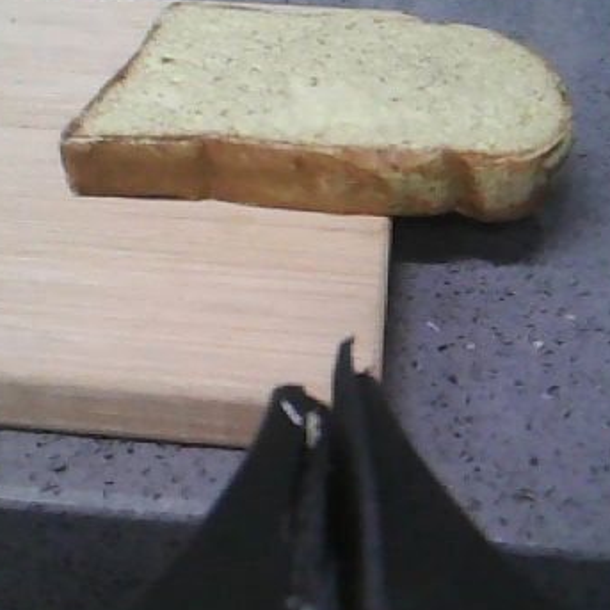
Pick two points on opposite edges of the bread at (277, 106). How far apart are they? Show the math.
True size ≈ 14.2 cm
Edge pixels: (100, 93), (572, 128)
Size in pixels = √((572 - 100)² + (128 - 93)²) = 473 px
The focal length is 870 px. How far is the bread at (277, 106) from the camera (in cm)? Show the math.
Distance = focal length × true size / size in pixels = 870 × 14.2 / 473 = 26.1 cm
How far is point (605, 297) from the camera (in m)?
0.241
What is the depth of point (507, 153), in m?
0.242
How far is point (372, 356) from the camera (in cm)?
19.7
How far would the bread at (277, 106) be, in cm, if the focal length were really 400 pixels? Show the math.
Distance = focal length × true size / size in pixels = 400 × 14.2 / 473 = 12.0 cm
